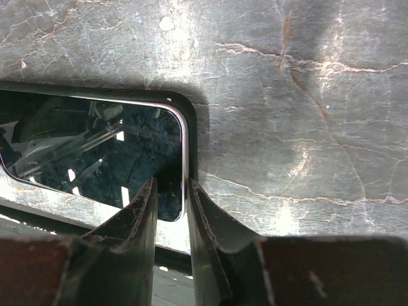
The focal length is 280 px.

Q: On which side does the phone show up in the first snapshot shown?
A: left
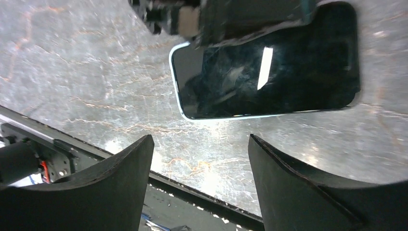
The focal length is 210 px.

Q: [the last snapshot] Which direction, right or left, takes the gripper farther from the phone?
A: left
